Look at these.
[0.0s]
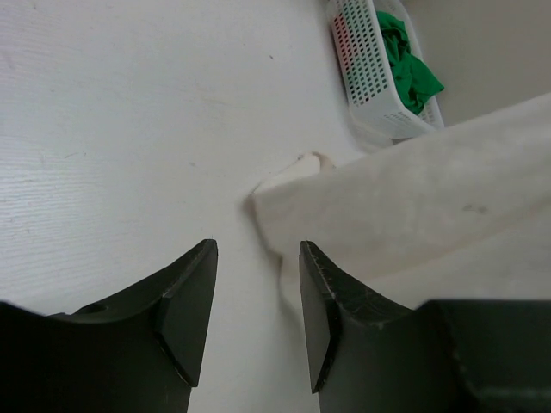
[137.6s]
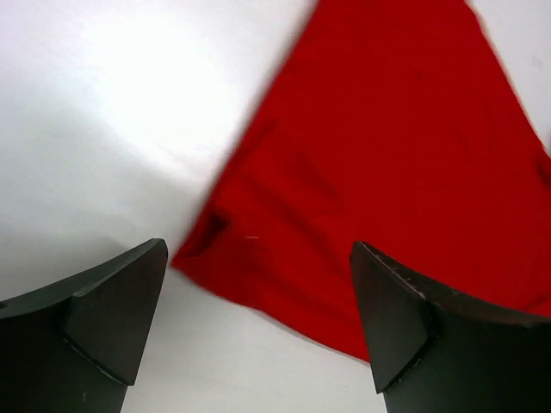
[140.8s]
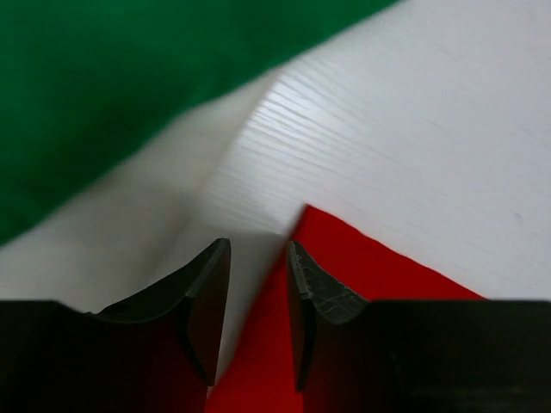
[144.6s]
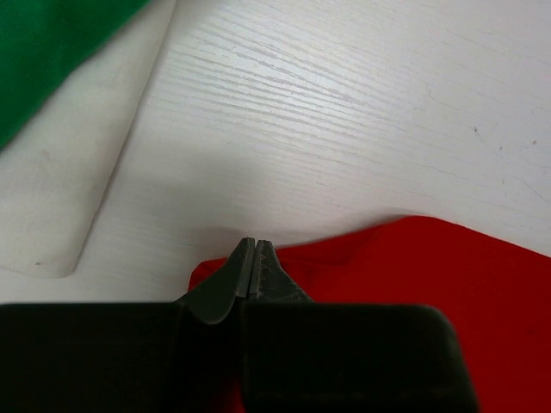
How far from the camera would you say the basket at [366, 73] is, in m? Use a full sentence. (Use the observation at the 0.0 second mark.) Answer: The basket at [366, 73] appears at a camera distance of 0.607 m.
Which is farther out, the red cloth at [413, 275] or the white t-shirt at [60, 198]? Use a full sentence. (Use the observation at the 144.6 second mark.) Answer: Between the red cloth at [413, 275] and the white t-shirt at [60, 198], the more distant from the lens is the red cloth.
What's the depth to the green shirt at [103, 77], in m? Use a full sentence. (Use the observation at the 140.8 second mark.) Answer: The distance between the camera and the green shirt at [103, 77] comes out to 0.111 m.
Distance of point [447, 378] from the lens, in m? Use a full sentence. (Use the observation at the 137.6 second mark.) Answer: Judging by eye, point [447, 378] is 0.069 m from the camera.
